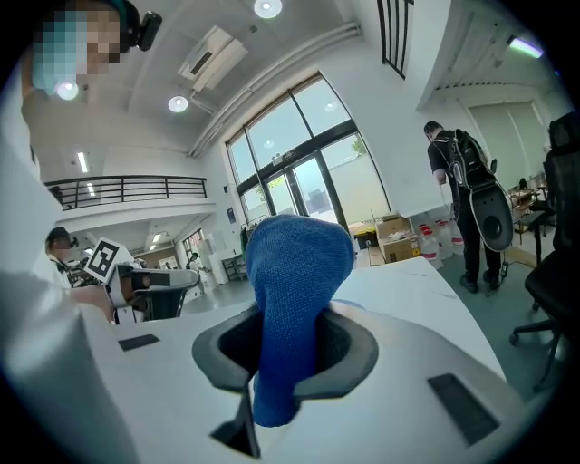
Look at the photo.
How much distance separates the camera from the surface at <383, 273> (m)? 0.476m
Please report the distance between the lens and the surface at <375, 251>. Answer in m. 1.912m
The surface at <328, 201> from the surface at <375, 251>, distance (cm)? 138.9cm
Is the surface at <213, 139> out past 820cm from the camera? no
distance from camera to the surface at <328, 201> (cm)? 280.6cm
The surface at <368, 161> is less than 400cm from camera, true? yes
